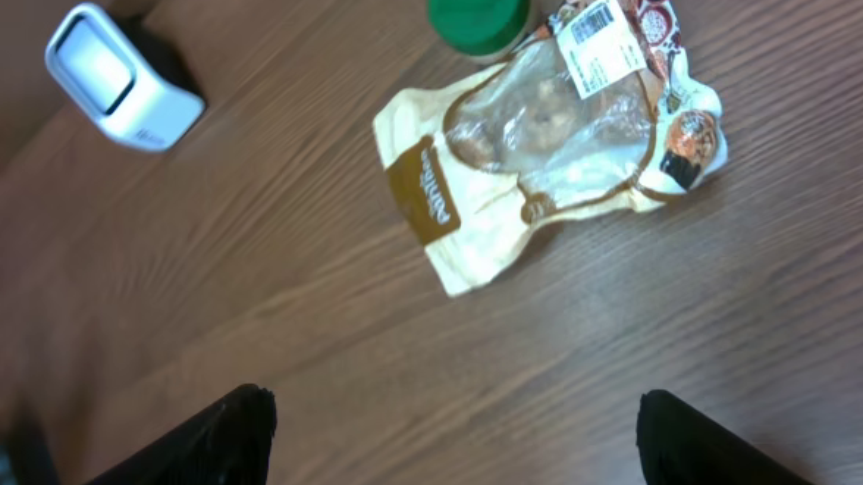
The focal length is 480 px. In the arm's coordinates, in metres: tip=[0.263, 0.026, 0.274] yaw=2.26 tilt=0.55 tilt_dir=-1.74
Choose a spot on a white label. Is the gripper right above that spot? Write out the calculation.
White label: pixel (598, 43)
Going straight down, the gripper lands at: (606, 276)
Error right in the image ≈ 0.002 m
Error up in the image ≈ 0.144 m
Image right, in the arm's axes = (cos(yaw), sin(yaw)) = (cos(2.26), sin(2.26)) = (-0.636, 0.772)
Image up, in the arm's axes = (-sin(yaw), cos(yaw)) = (-0.772, -0.636)
Move = error right × image right + error up × image up = 0.002 × (-0.636, 0.772) + 0.144 × (-0.772, -0.636) = (-0.112, -0.090) m
Target = tip + move = (0.263, 0.026) + (-0.112, -0.090) = (0.151, -0.064) m
Length of the move = √((-0.112)² + (-0.090)²) = 0.144 m
Lined up (within 0.02 m)? 0.144 ≥ 0.02, so no
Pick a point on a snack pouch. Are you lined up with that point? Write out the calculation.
Snack pouch: pixel (573, 135)
Going straight down, the gripper lands at: (606, 276)
Error right in the image ≈ -0.012 m
Error up in the image ≈ 0.092 m
Image right, in the arm's axes = (cos(yaw), sin(yaw)) = (cos(2.26), sin(2.26)) = (-0.636, 0.772)
Image up, in the arm's axes = (-sin(yaw), cos(yaw)) = (-0.772, -0.636)
Move = error right × image right + error up × image up = -0.012 × (-0.636, 0.772) + 0.092 × (-0.772, -0.636) = (-0.063, -0.068) m
Target = tip + move = (0.263, 0.026) + (-0.063, -0.068) = (0.200, -0.042) m
Length of the move = √((-0.063)² + (-0.068)²) = 0.093 m
Lined up (within 0.02 m)? 0.093 ≥ 0.02, so no
